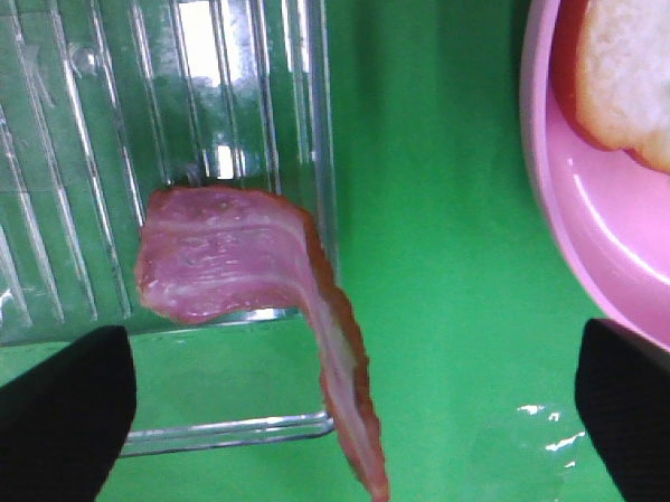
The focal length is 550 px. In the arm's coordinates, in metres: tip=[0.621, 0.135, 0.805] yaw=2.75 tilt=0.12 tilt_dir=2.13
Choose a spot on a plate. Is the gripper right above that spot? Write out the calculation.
Plate: at (634, 247)
Spot straight below the gripper: (355, 362)
Offset right in the image ≈ 0.104 m
Offset up in the image ≈ -0.008 m, ignoring height (the point only appears above the landing spot because of the viewpoint)
Image right, in the arm's axes = (cos(yaw), sin(yaw)) = (cos(2.75), sin(2.75)) = (-0.924, 0.382)
Image up, in the arm's axes = (-sin(yaw), cos(yaw)) = (-0.382, -0.924)
Move = offset right × image right + offset up × image up = 0.104 × (-0.924, 0.382) + (-0.008) × (-0.382, -0.924) = (-0.093, 0.047) m
Goal = tip + move = (0.621, 0.135) + (-0.093, 0.047) = (0.528, 0.182) m
Distance to move = √((-0.093)² + 0.047²) = 0.104 m
Lined up (within 0.02 m)? 0.104 ≥ 0.02, so no
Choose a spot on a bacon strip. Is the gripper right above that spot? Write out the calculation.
Bacon strip: at (225, 249)
Spot straight below the gripper: (355, 362)
Offset right in the image ≈ -0.035 m
Offset up in the image ≈ -0.008 m, ignoring height (the point only appears above the landing spot because of the viewpoint)
Image right, in the arm's axes = (cos(yaw), sin(yaw)) = (cos(2.75), sin(2.75)) = (-0.924, 0.382)
Image up, in the arm's axes = (-sin(yaw), cos(yaw)) = (-0.382, -0.924)
Move = offset right × image right + offset up × image up = -0.035 × (-0.924, 0.382) + (-0.008) × (-0.382, -0.924) = (0.035, -0.006) m
Goal = tip + move = (0.621, 0.135) + (0.035, -0.006) = (0.656, 0.129) m
Distance to move = √(0.035² + (-0.006)²) = 0.036 m
Lined up (within 0.02 m)? 0.036 ≥ 0.02, so no
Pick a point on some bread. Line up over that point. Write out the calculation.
Bread: at (622, 22)
Spot straight below the gripper: (355, 362)
Offset right in the image ≈ 0.074 m
Offset up in the image ≈ 0.066 m
Image right, in the arm's axes = (cos(yaw), sin(yaw)) = (cos(2.75), sin(2.75)) = (-0.924, 0.382)
Image up, in the arm's axes = (-sin(yaw), cos(yaw)) = (-0.382, -0.924)
Move = offset right × image right + offset up × image up = 0.074 × (-0.924, 0.382) + 0.066 × (-0.382, -0.924) = (-0.094, -0.033) m
Goal = tip + move = (0.621, 0.135) + (-0.094, -0.033) = (0.527, 0.102) m
Distance to move = √((-0.094)² + (-0.033)²) = 0.100 m
Lined up before the move (within 0.02 m)? 0.100 ≥ 0.02, so no
